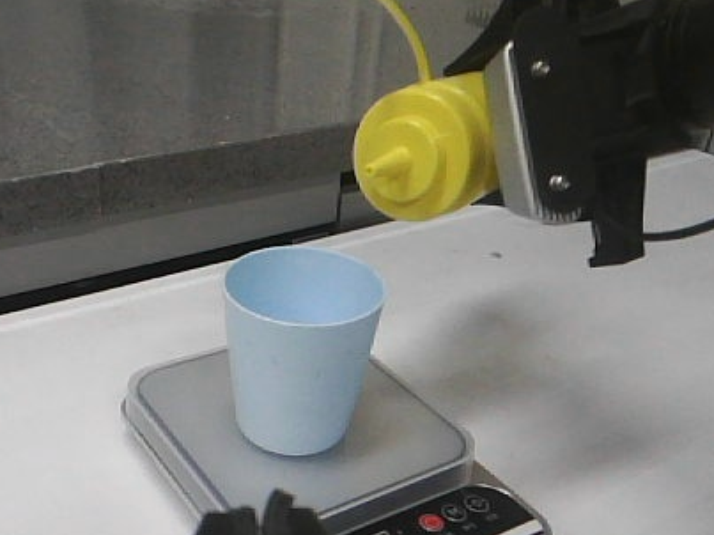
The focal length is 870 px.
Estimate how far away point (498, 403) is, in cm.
53.7
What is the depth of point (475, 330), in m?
0.613
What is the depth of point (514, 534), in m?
0.411
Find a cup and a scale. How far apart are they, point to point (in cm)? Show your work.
Cup: at (300, 303), depth ≈ 44.4 cm
Scale: at (434, 534), depth ≈ 40.9 cm
Offset across the image ≈ 12.7 cm
Depth offset = 44.4 - 40.9 = 3.5 cm
Distance = sqrt(offset across the image^2 + depth offset^2) = sqrt(12.7^2 + 3.5^2) = 13.2 cm
